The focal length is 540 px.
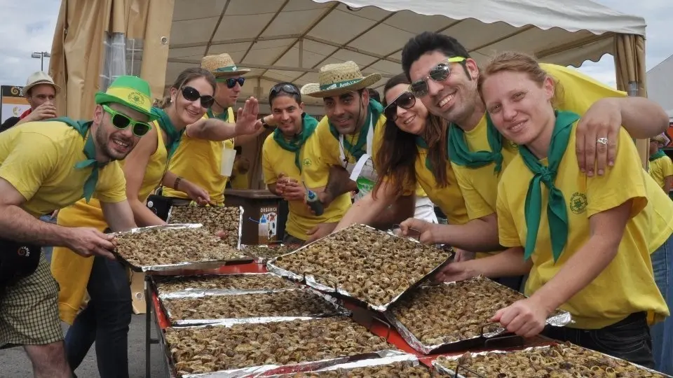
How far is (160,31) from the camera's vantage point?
3.83 meters

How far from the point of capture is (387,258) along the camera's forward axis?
2158 millimetres

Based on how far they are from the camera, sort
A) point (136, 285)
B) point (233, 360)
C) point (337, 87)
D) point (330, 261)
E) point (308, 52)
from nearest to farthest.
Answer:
point (233, 360) < point (330, 261) < point (337, 87) < point (136, 285) < point (308, 52)

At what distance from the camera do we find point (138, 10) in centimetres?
378

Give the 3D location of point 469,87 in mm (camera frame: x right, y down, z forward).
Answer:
(572, -439, 2322)

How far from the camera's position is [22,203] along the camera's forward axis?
2496 millimetres

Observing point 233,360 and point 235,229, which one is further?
point 235,229

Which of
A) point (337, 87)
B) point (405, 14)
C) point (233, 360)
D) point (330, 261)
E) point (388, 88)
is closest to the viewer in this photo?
point (233, 360)

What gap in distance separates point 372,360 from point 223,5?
555 centimetres

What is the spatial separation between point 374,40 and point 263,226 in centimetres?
368

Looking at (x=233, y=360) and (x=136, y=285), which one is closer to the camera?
(x=233, y=360)

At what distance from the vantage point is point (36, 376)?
2531 millimetres

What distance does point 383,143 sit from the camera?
2883 mm

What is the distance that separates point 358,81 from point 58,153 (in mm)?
1795

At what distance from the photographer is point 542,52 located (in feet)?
21.9

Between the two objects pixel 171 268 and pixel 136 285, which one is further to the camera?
pixel 136 285

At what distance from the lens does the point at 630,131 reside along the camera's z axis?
1898mm

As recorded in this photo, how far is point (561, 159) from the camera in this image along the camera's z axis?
1759 mm

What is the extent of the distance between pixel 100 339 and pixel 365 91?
2207mm

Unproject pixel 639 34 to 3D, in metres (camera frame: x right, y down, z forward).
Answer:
(3.11, -1.58, 5.52)

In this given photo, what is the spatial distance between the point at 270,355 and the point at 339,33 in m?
6.35

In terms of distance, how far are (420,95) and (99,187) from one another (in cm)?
178

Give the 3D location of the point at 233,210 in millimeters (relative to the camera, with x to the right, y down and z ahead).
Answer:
(-701, 145, 3652)
